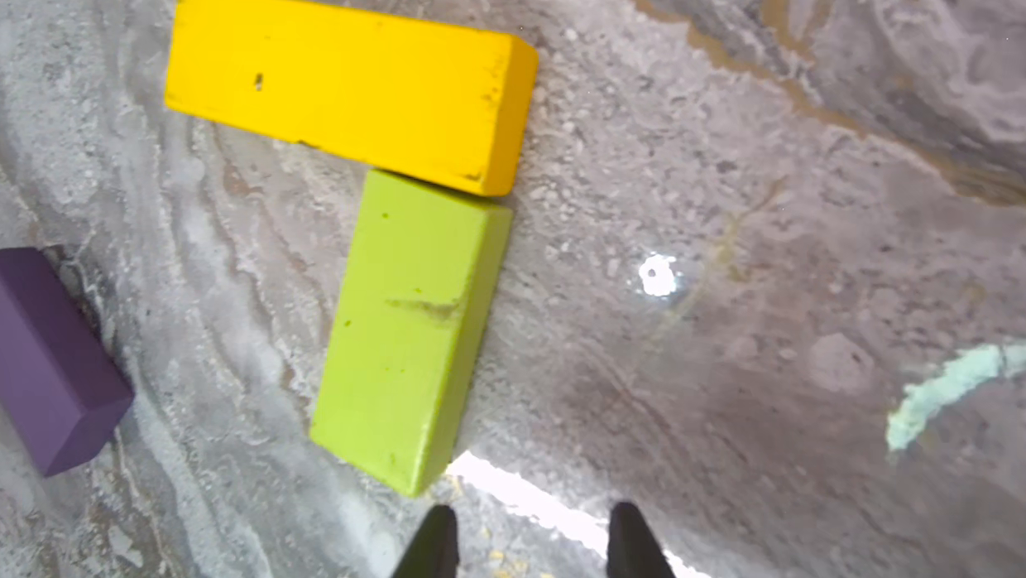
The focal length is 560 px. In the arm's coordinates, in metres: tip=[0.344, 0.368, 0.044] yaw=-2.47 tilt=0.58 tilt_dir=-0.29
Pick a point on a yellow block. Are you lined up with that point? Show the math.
Yellow block: pixel (345, 86)
Spot straight below the gripper: (574, 472)
Offset right in the picture: about -0.046 m
Offset up in the picture: about 0.077 m
Picture right, in the arm's axes = (cos(yaw), sin(yaw)) = (cos(-2.47), sin(-2.47)) = (-0.783, -0.622)
Picture up, in the arm's axes = (-sin(yaw), cos(yaw)) = (0.622, -0.783)
Move = offset right * picture right + offset up * picture up = -0.046 * (-0.783, -0.622) + 0.077 * (0.622, -0.783) = (0.084, -0.032) m
Target = tip + move = (0.344, 0.368) + (0.084, -0.032) = (0.428, 0.336) m
Length of the move = sqrt(0.084^2 + (-0.032)^2) = 0.090 m
Lined up (within 0.02 m)? 0.090 >= 0.02, so no
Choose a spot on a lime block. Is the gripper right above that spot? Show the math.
Lime block: pixel (410, 326)
Spot straight below the gripper: (574, 472)
Offset right in the picture: about -0.031 m
Offset up in the picture: about 0.030 m
Picture right, in the arm's axes = (cos(yaw), sin(yaw)) = (cos(-2.47), sin(-2.47)) = (-0.783, -0.622)
Picture up, in the arm's axes = (-sin(yaw), cos(yaw)) = (0.622, -0.783)
Move = offset right * picture right + offset up * picture up = -0.031 * (-0.783, -0.622) + 0.030 * (0.622, -0.783) = (0.043, -0.004) m
Target = tip + move = (0.344, 0.368) + (0.043, -0.004) = (0.387, 0.364) m
Length of the move = sqrt(0.043^2 + (-0.004)^2) = 0.043 m
Lined up (within 0.02 m)? 0.043 >= 0.02, so no
